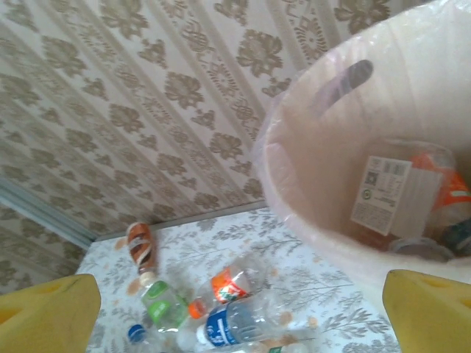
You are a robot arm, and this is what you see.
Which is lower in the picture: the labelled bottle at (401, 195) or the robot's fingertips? The robot's fingertips
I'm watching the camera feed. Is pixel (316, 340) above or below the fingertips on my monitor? Below
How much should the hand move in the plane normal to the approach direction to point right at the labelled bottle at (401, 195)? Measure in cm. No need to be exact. Right 18 centimeters / down 8 centimeters
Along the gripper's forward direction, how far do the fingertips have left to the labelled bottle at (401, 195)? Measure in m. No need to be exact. 0.20 meters
